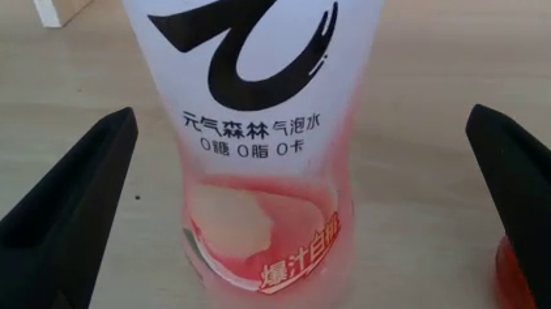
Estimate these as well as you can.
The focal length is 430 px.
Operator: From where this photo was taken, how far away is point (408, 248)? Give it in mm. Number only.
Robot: 185
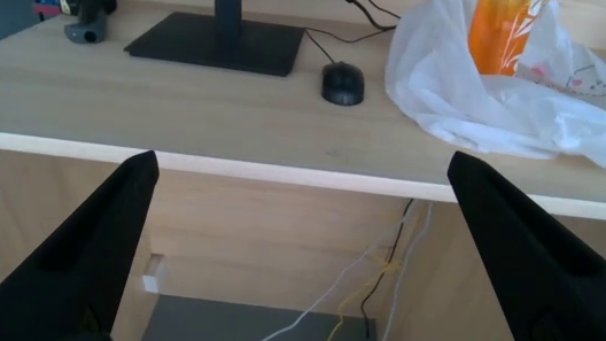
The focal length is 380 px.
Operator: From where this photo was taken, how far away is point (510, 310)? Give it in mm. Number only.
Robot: 100
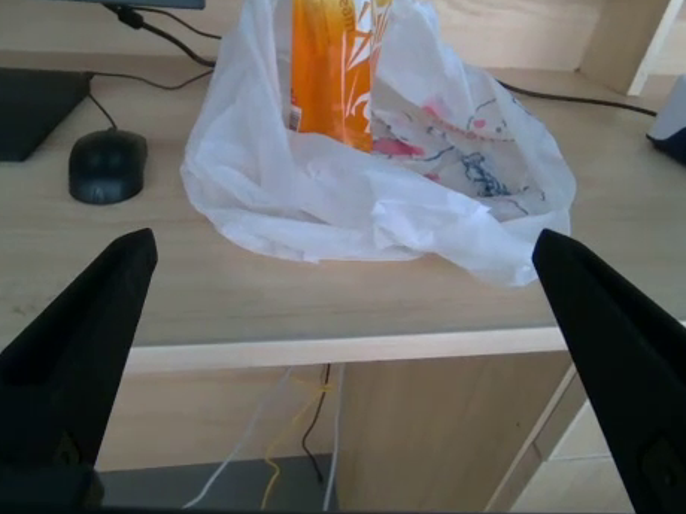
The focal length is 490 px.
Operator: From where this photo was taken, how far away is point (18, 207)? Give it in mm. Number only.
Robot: 320
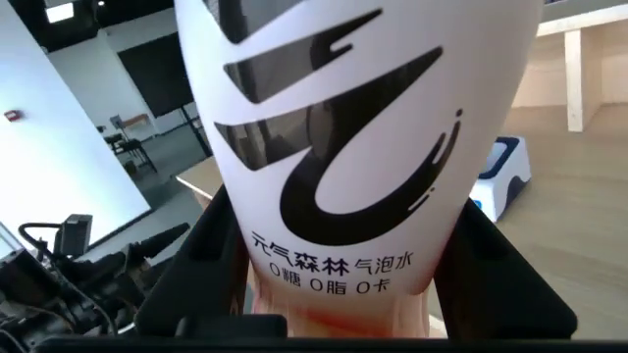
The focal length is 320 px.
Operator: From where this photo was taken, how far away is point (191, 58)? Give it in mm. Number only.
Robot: 60
